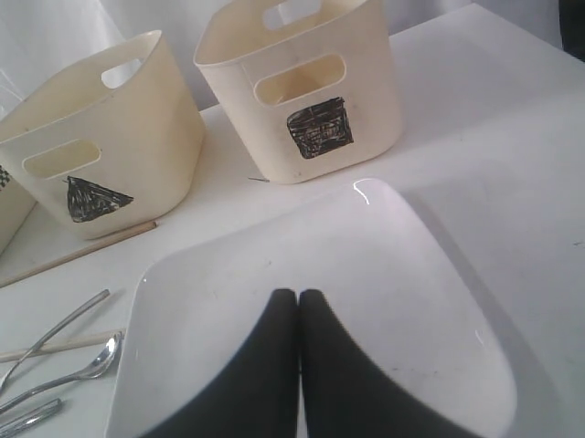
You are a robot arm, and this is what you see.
how far do the fingers have to go forward to get to the white plate @ <356, 244>
[centimeters]
23.1
The white plate @ <356, 244> sits on which side of the fingers, left or right?
right
offset fingertips→the steel spoon @ <102, 362>, gripper frame, all three axes
[centimeters]
15.2 to the left / 17.8 down / 20.0 forward
How far is the wooden chopstick @ <101, 338> from where the fingertips are, in centimeters?
33.4
